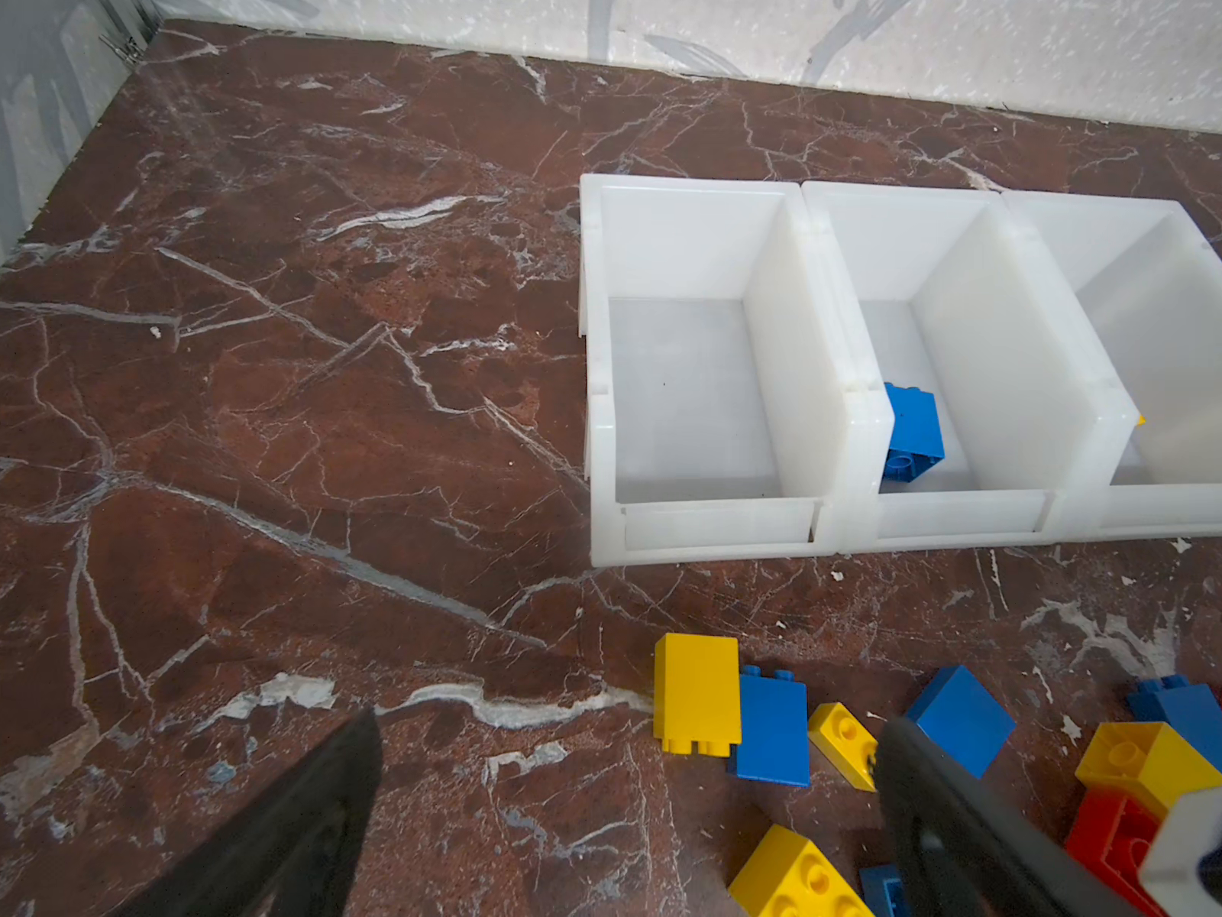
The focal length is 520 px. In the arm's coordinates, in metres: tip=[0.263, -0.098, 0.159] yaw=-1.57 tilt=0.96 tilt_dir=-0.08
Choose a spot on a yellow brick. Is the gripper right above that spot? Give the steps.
Yellow brick: pixel (696, 663)
Spot straight below the gripper: (581, 747)
Error right in the picture ≈ 0.046 m
Error up in the picture ≈ 0.030 m
Picture right, in the arm's axes = (cos(yaw), sin(yaw)) = (cos(-1.57), sin(-1.57)) = (0.001, -1.000)
Picture up, in the arm's axes = (-sin(yaw), cos(yaw)) = (1.000, 0.001)
Move = error right · picture right + error up · picture up = 0.046 · (0.001, -1.000) + 0.030 · (1.000, 0.001) = (0.030, -0.046) m
New position = tip + move = (0.263, -0.098) + (0.030, -0.046) = (0.293, -0.144) m
Distance to move = √(0.030² + (-0.046)²) = 0.055 m
Lined up (within 0.02 m)? 0.055 ≥ 0.02, so no
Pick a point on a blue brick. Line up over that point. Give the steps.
Blue brick: pixel (772, 756)
Spot straight below the gripper: (581, 747)
Error right in the picture ≈ 0.081 m
Error up in the picture ≈ -0.002 m
Picture right, in the arm's axes = (cos(yaw), sin(yaw)) = (cos(-1.57), sin(-1.57)) = (0.001, -1.000)
Picture up, in the arm's axes = (-sin(yaw), cos(yaw)) = (1.000, 0.001)
Move = error right · picture right + error up · picture up = 0.081 · (0.001, -1.000) + (-0.002) · (1.000, 0.001) = (-0.002, -0.081) m
New position = tip + move = (0.263, -0.098) + (-0.002, -0.081) = (0.261, -0.179) m
Distance to move = √((-0.002)² + (-0.081)²) = 0.081 m
Lined up before moving (within 0.02 m)? 0.081 ≥ 0.02, so no
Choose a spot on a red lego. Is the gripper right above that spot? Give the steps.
Red lego: pixel (1113, 832)
Spot straight below the gripper: (581, 747)
Error right in the picture ≈ 0.224 m
Error up in the picture ≈ -0.029 m
Picture right, in the arm's axes = (cos(yaw), sin(yaw)) = (cos(-1.57), sin(-1.57)) = (0.001, -1.000)
Picture up, in the arm's axes = (-sin(yaw), cos(yaw)) = (1.000, 0.001)
Move = error right · picture right + error up · picture up = 0.224 · (0.001, -1.000) + (-0.029) · (1.000, 0.001) = (-0.029, -0.224) m
New position = tip + move = (0.263, -0.098) + (-0.029, -0.224) = (0.234, -0.322) m
Distance to move = √((-0.029)² + (-0.224)²) = 0.226 m
Lined up (within 0.02 m)? 0.226 ≥ 0.02, so no
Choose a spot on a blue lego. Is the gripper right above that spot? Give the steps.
Blue lego: pixel (955, 711)
Spot straight below the gripper: (581, 747)
Error right in the picture ≈ 0.170 m
Error up in the picture ≈ 0.014 m
Picture right, in the arm's axes = (cos(yaw), sin(yaw)) = (cos(-1.57), sin(-1.57)) = (0.001, -1.000)
Picture up, in the arm's axes = (-sin(yaw), cos(yaw)) = (1.000, 0.001)
Move = error right · picture right + error up · picture up = 0.170 · (0.001, -1.000) + 0.014 · (1.000, 0.001) = (0.014, -0.170) m
New position = tip + move = (0.263, -0.098) + (0.014, -0.170) = (0.277, -0.268) m
Distance to move = √(0.014² + (-0.170)²) = 0.171 m
Lined up (within 0.02 m)? 0.171 ≥ 0.02, so no
